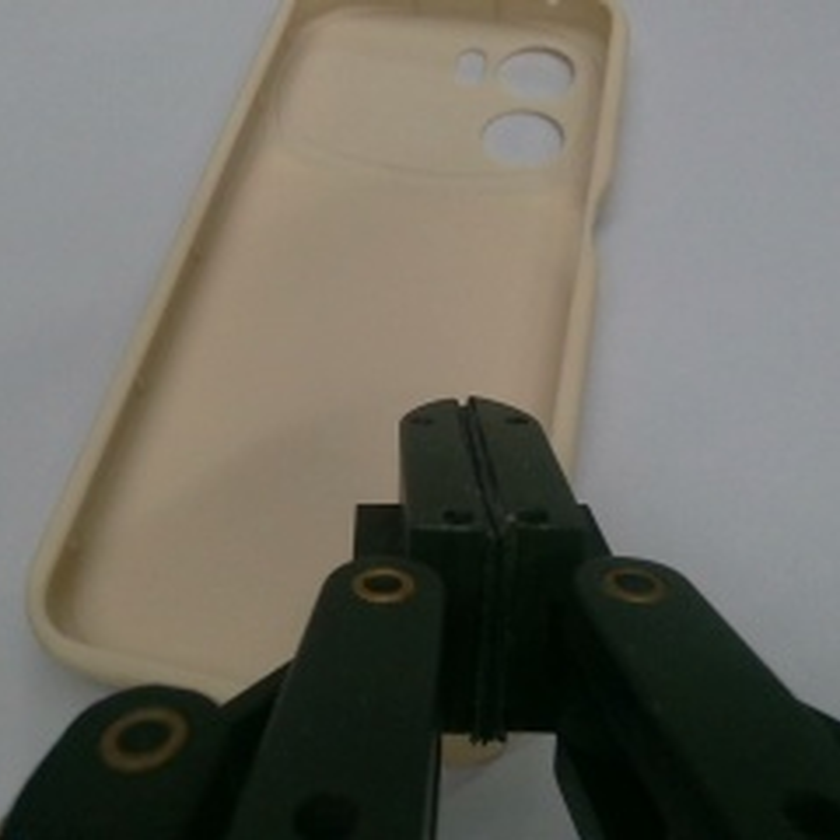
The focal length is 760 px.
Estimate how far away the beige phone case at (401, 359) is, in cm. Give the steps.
Actual span: about 8.8 cm
Endpoints: (168, 256), (571, 435)
Span in the image = sqrt((571 - 168)^2 + (435 - 256)^2) = 441 px
Depth = focal length * actual span / span in the image = 760 * 8.8 / 441 = 15.2 cm
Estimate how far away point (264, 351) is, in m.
0.147
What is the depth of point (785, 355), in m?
0.142
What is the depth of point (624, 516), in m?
0.129
